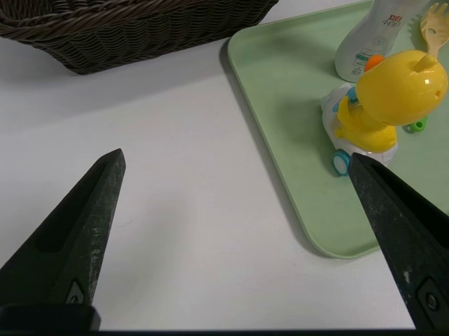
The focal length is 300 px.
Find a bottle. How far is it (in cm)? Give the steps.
Location: (369, 42)
Opposite edges: (361, 19), (393, 45)
Apparent size = sqrt((393 - 361)**2 + (45 - 19)**2) = 41 px
Real size ~ 3.8 cm
Depth = focal length * real size / apparent size = 300 * 3.8 / 41 = 27.8 cm
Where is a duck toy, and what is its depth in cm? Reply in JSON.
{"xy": [395, 94], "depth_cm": 20.4}
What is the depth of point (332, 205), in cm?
28.1
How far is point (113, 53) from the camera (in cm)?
30.7
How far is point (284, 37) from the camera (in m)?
0.356
